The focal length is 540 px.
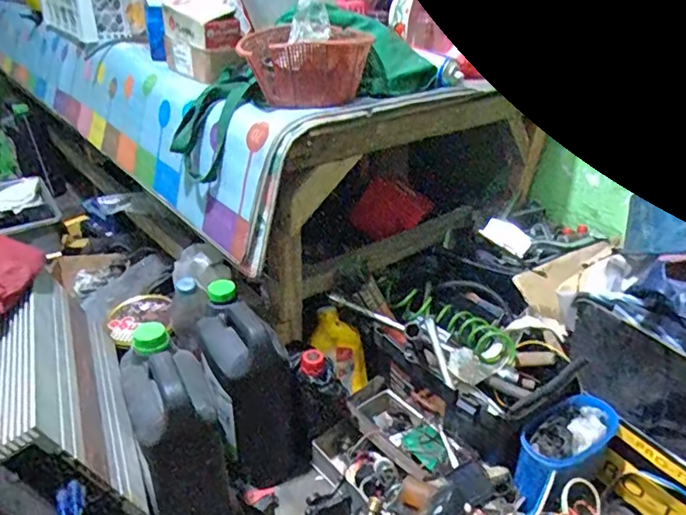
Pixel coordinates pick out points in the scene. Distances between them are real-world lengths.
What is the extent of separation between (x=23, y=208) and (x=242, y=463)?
124.2 cm

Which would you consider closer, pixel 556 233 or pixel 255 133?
pixel 255 133

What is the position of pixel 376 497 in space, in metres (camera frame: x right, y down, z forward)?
(0.052, 0.376, 0.844)

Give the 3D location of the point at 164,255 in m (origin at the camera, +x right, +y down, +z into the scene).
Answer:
(-0.451, -0.005, 1.366)

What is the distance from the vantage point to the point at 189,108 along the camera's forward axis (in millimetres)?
906

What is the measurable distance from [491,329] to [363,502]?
14.93 inches

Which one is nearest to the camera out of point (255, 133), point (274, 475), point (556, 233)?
point (255, 133)

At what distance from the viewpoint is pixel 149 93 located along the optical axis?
3.508ft

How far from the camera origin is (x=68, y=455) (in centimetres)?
63.2

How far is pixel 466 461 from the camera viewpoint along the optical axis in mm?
878

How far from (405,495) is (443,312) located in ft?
1.16

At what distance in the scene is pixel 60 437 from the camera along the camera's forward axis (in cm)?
62.3

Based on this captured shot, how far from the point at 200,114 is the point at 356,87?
262mm

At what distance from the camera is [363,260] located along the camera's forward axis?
1085 millimetres

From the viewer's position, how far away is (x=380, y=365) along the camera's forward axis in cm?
105.7

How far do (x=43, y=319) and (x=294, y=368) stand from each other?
0.39 metres

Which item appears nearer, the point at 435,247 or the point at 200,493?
the point at 200,493

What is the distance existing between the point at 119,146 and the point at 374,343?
754 millimetres

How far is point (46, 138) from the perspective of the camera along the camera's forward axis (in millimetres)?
2203

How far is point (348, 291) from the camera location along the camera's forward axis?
1044 millimetres

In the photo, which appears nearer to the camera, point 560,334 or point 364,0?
point 560,334

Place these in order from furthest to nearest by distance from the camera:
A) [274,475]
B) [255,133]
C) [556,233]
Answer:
[556,233] > [274,475] > [255,133]

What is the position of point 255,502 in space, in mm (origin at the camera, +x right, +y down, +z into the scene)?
(-143, 399, 881)
